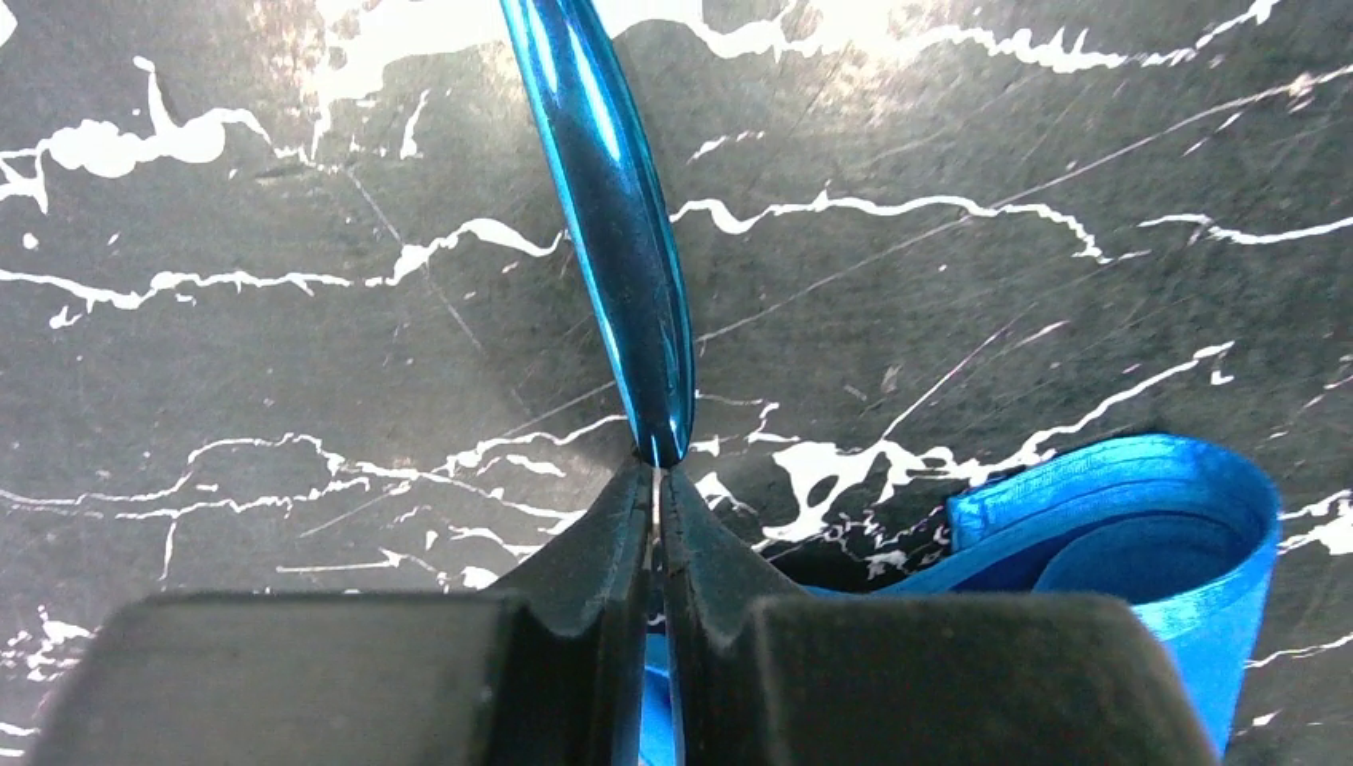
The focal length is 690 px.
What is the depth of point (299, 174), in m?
0.116
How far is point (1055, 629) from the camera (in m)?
0.032
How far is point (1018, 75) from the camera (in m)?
0.115
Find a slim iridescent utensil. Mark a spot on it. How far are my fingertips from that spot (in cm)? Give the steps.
Where the fingertips would meet: at (652, 472), depth ≈ 14.9 cm
Slim iridescent utensil: at (589, 126), depth ≈ 11.3 cm
Forward = object depth − fingertip depth = 11.3 − 14.9 = -3.6 cm
Right of the fingertips ≈ -1.0 cm
Down from the fingertips ≈ -6.1 cm
Straight-line distance = √(forward² + right² + down²) = √((-3.6)² + (-1.0)² + (-6.1)²) = 7.2 cm
